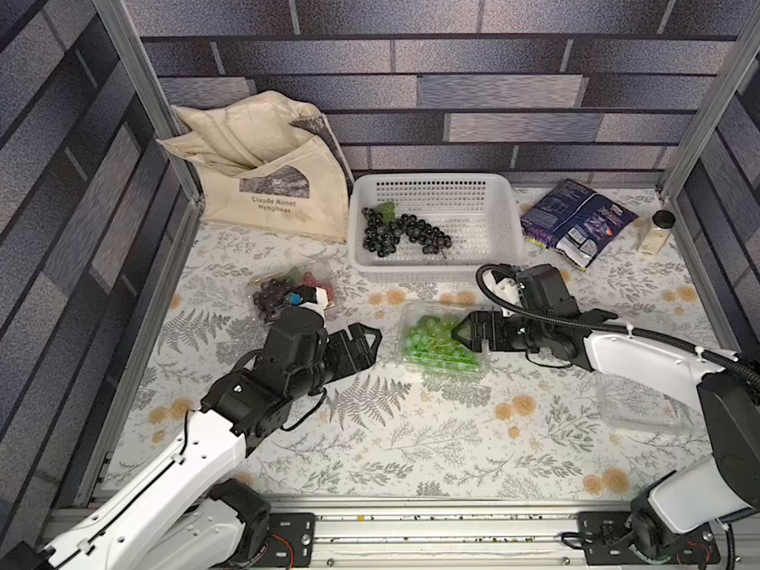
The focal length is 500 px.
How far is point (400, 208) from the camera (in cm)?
115.7
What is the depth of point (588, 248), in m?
1.078
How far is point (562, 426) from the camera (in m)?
0.867
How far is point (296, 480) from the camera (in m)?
0.814
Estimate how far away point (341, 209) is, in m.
1.095
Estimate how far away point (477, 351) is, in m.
0.806
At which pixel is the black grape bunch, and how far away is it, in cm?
(383, 227), 104.7 cm
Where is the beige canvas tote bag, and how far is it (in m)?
(290, 178), 1.083 m
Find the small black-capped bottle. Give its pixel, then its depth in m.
(661, 222), 1.043 m
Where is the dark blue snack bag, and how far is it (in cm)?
(584, 225), 110.6 cm
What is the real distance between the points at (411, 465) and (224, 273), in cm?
56.3
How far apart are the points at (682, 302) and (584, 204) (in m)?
0.290
